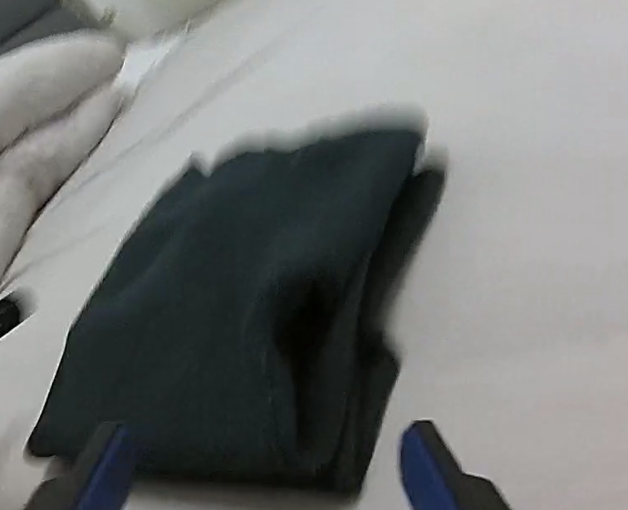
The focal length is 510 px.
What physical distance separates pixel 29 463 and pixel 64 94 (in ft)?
2.896

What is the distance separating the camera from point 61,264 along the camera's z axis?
595 millimetres

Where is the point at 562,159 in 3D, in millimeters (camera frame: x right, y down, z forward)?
(148, -58, 275)

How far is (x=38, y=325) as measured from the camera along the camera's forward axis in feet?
1.650

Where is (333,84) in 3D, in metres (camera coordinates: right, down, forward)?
(0.024, -0.187, 0.541)

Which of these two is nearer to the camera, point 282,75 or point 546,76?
point 546,76

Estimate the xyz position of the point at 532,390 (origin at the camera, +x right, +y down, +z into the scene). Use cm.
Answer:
(8.9, 5.3, 18.9)

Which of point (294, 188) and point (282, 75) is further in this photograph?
point (282, 75)

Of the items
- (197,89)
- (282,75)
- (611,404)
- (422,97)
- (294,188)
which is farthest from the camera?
(197,89)

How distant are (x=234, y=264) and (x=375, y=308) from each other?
0.281 feet

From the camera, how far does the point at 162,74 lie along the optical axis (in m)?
1.226

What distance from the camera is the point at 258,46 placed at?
0.879m

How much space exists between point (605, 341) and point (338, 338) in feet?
0.378

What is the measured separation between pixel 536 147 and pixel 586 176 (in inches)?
1.84

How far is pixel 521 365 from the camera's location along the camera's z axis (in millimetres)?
200

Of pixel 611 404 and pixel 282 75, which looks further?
pixel 282 75

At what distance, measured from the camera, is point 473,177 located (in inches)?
12.01

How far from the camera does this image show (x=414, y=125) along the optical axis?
32.9 cm

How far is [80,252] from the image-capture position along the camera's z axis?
23.14 inches

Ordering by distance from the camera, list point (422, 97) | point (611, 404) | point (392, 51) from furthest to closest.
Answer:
point (392, 51) > point (422, 97) > point (611, 404)

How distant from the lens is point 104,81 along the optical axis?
1.123 meters

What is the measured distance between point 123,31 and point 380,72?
2.367m

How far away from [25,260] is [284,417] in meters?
0.677
